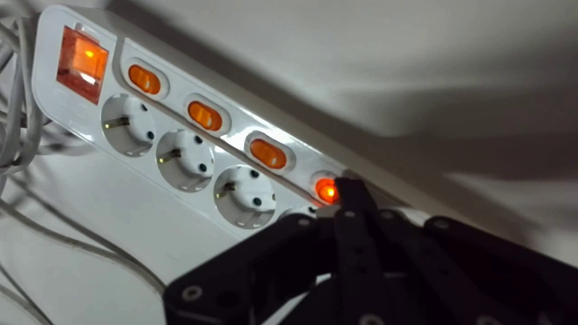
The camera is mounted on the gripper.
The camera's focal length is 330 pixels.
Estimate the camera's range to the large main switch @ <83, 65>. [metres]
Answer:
0.189 metres.
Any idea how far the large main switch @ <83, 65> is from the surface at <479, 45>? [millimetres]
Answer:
214 millimetres.
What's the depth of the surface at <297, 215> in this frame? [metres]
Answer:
0.122 metres.
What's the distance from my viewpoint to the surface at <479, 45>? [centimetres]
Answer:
16.6 centimetres.
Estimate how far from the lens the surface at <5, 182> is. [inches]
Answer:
11.4 inches.
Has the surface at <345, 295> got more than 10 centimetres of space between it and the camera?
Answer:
No.
